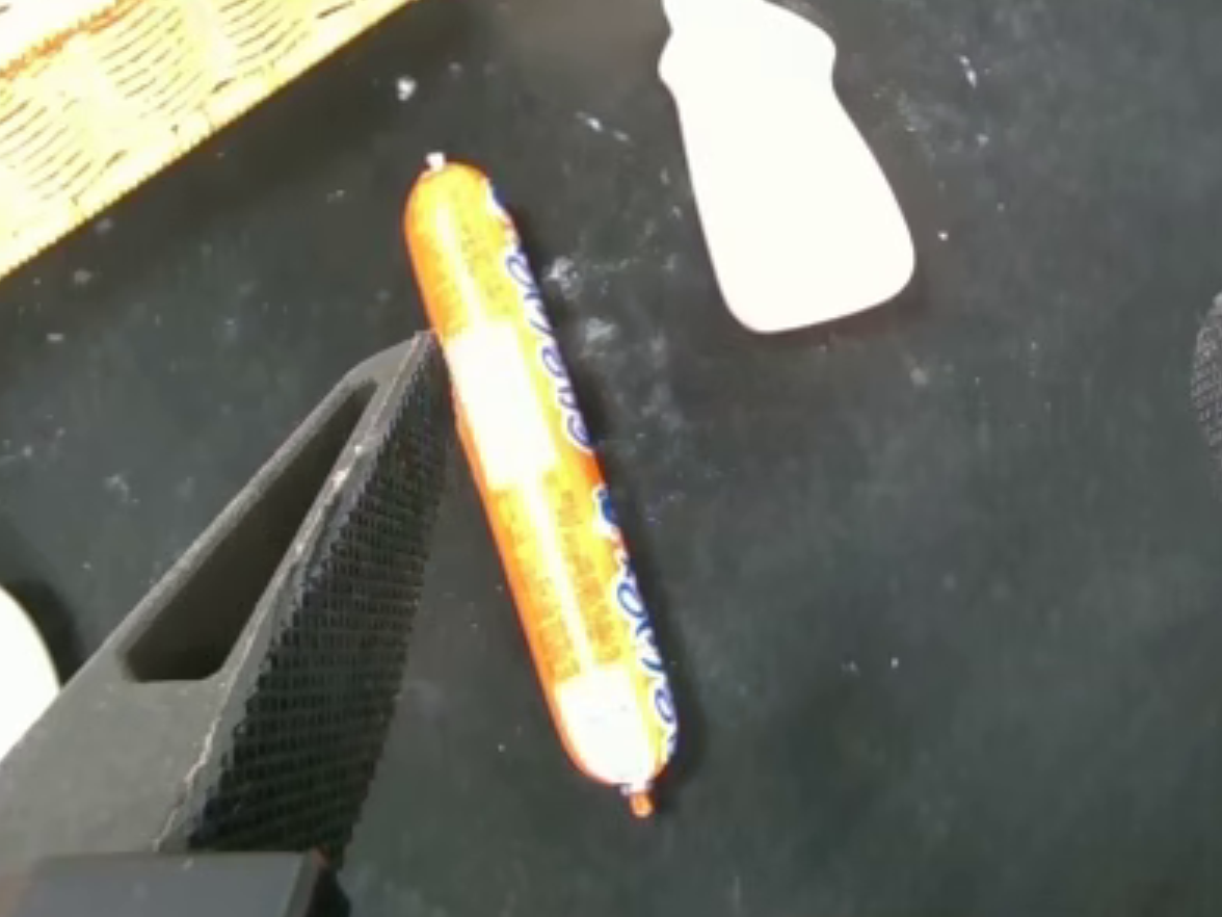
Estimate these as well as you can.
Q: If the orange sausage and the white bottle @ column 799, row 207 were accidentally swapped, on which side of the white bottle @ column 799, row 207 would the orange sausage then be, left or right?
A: right
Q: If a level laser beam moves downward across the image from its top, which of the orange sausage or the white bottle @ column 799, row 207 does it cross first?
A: the white bottle
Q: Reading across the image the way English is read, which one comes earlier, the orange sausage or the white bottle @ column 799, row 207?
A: the orange sausage
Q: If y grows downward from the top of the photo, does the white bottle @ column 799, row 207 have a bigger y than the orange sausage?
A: no
